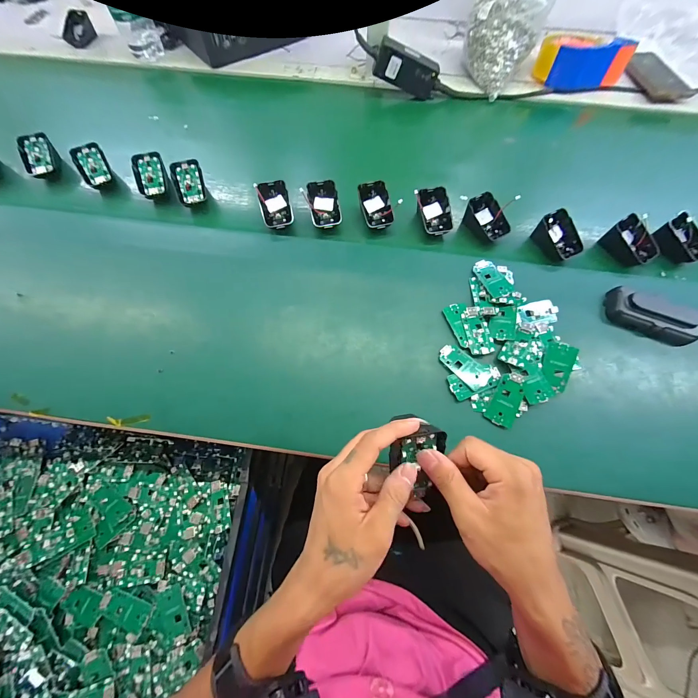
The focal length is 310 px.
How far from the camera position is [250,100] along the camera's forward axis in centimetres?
63.8

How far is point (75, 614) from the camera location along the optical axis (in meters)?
0.388

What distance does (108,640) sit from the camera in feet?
1.249

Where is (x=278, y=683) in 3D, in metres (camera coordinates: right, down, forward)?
(-0.054, 0.256, 0.235)

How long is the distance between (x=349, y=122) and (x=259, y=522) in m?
0.756

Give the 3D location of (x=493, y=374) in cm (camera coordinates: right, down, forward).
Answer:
(17.6, 3.1, 37.4)

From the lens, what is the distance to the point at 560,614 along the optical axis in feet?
0.702

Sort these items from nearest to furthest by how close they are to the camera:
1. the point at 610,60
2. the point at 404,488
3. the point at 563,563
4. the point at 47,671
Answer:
the point at 404,488 → the point at 47,671 → the point at 610,60 → the point at 563,563

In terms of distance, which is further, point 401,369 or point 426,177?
point 426,177

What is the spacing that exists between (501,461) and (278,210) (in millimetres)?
436

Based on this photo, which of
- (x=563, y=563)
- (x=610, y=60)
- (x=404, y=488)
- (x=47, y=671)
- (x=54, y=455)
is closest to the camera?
(x=404, y=488)

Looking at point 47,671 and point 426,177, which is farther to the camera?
point 426,177

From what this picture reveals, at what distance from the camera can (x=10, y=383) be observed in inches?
14.63

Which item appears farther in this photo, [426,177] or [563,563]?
[563,563]

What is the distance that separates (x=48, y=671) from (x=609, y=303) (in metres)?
0.842

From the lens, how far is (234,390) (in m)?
0.379

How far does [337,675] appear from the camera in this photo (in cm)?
33.1

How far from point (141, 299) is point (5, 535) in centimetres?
36.9

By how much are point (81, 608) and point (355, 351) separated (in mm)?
479

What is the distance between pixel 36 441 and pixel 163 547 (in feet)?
0.923

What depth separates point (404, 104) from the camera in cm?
59.1

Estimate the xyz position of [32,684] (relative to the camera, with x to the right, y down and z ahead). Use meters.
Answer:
(-0.371, 0.393, 0.358)

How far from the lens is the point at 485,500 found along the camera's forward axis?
235 mm
